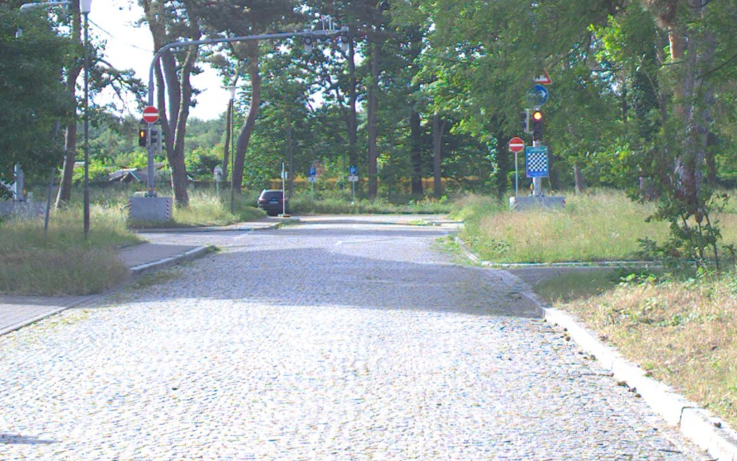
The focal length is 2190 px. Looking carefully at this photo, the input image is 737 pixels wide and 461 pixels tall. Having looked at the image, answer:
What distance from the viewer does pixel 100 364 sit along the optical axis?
60.8 ft

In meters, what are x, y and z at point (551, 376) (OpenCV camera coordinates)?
(1.47, 1.16, 17.56)

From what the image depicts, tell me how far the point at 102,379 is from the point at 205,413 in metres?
2.98

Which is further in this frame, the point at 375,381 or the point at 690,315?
the point at 690,315

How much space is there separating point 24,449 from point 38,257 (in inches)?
962

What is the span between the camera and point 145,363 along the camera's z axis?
18358 mm

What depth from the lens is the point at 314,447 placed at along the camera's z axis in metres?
12.5

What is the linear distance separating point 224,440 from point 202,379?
3.94 m

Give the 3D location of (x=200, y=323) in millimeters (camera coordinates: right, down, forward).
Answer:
(-1807, 993, 23555)

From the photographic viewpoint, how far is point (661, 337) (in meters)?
19.4

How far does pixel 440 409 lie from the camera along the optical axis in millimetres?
14755

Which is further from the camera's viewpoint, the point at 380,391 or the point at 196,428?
the point at 380,391

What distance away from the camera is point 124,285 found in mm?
32750

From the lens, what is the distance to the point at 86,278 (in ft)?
105

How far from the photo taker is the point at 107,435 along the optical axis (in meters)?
13.3

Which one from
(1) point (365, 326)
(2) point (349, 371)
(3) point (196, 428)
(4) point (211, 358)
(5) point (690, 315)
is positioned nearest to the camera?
(3) point (196, 428)

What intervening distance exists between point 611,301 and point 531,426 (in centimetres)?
1082

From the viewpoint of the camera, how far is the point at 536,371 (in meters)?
17.9

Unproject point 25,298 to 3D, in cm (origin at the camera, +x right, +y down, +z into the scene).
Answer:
(-471, 93, 3021)

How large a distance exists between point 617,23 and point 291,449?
1824 cm

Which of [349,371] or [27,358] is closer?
[349,371]

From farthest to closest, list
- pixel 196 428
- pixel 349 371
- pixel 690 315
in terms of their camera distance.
1. pixel 690 315
2. pixel 349 371
3. pixel 196 428

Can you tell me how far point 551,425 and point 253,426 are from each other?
6.40 ft
